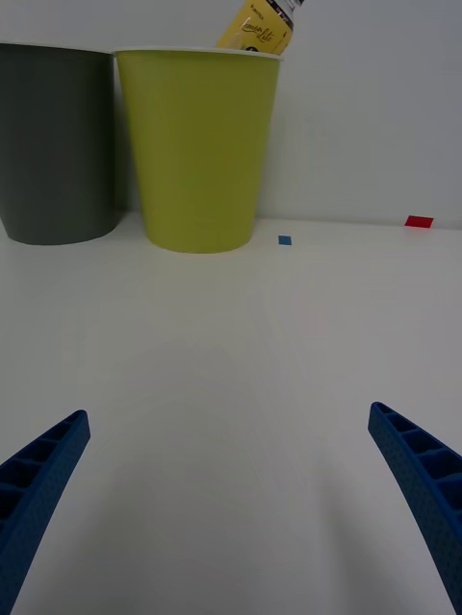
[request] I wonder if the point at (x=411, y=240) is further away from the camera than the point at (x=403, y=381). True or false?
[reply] True.
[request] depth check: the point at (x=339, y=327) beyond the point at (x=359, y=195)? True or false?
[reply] False.
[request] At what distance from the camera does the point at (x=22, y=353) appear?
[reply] ~313mm.
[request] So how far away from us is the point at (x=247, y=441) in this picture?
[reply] ~245mm.
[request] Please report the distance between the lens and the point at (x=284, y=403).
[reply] ~277mm.
